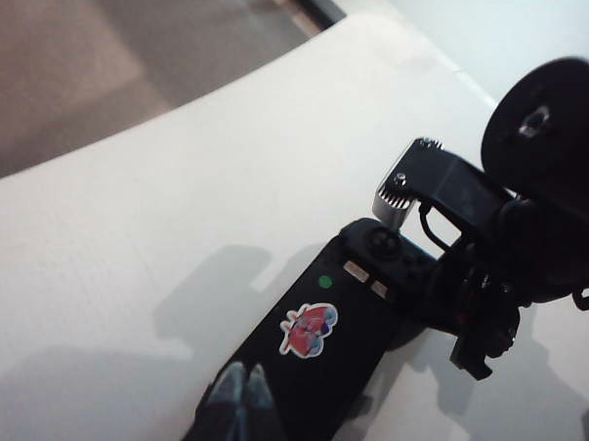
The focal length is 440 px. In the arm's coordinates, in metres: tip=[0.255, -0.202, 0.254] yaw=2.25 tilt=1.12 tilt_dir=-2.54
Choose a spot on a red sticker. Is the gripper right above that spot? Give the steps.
Red sticker: at (310, 324)
Spot straight below the gripper: below the picture
Error right in the picture ≈ 0.058 m
Error up in the picture ≈ 0.089 m
Picture right, in the arm's axes = (cos(yaw), sin(yaw)) = (cos(2.25), sin(2.25)) = (-0.628, 0.778)
Picture up, in the arm's axes = (-sin(yaw), cos(yaw)) = (-0.778, -0.628)
Move = error right × picture right + error up × picture up = 0.058 × (-0.628, 0.778) + 0.089 × (-0.778, -0.628) = (-0.106, -0.011) m
Goal = tip + move = (0.255, -0.202) + (-0.106, -0.011) = (0.149, -0.213) m
Distance to move = √((-0.106)² + (-0.011)²) = 0.107 m
Lined up (within 0.02 m)? 0.107 ≥ 0.02, so no
